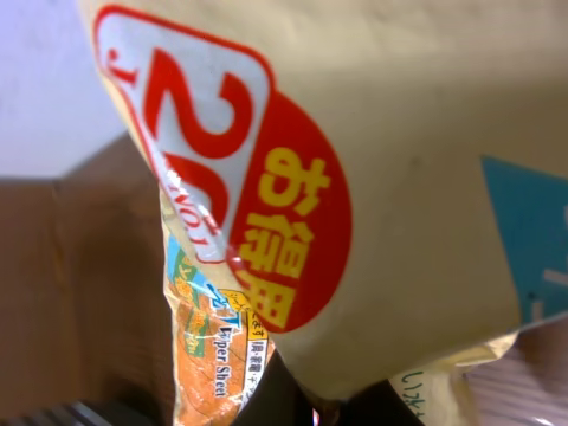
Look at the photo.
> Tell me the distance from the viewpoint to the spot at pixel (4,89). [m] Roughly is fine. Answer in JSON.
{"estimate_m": 0.38}
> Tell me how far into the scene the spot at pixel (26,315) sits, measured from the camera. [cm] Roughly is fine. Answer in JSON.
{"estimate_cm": 74}
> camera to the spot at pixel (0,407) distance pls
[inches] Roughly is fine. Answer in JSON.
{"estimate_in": 27}
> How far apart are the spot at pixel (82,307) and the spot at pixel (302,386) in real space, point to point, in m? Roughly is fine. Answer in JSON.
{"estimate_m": 0.75}
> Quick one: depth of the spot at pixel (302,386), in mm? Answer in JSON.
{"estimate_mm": 63}
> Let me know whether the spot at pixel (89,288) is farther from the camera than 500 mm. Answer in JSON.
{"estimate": true}
